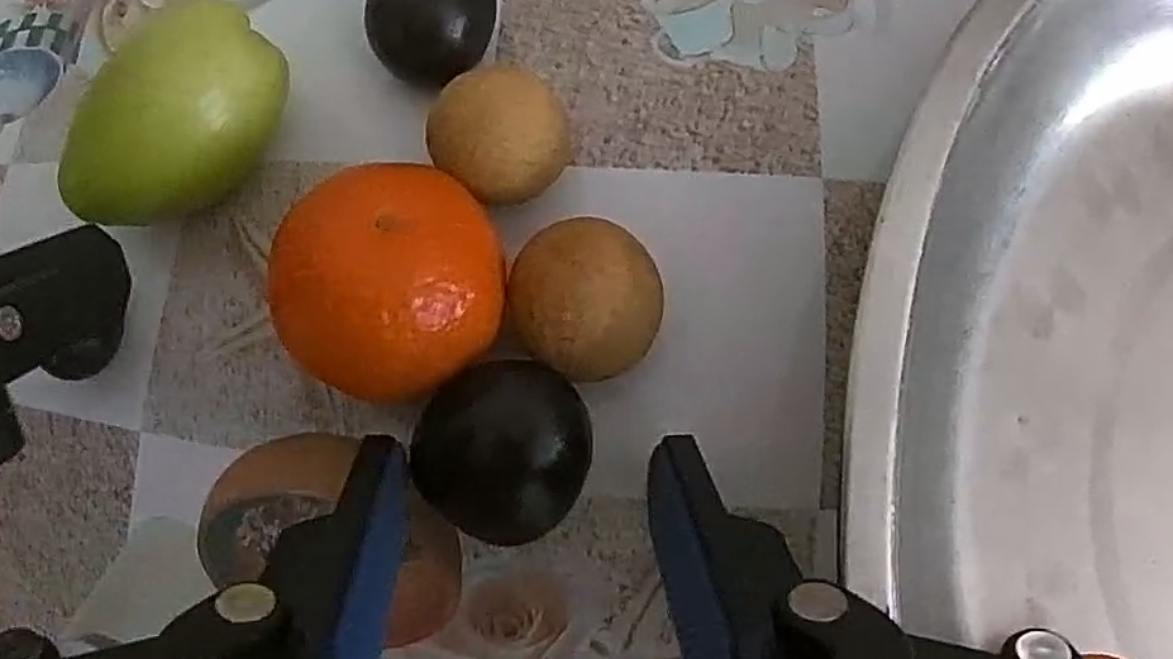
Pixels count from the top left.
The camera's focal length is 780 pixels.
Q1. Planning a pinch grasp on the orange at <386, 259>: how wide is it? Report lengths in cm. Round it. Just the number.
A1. 4

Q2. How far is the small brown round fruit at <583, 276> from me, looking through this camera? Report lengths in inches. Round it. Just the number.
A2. 5

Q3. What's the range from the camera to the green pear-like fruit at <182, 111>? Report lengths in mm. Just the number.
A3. 133

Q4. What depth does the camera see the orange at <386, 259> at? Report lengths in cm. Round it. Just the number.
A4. 12

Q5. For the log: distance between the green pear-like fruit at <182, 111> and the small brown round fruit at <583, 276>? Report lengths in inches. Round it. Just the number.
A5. 3

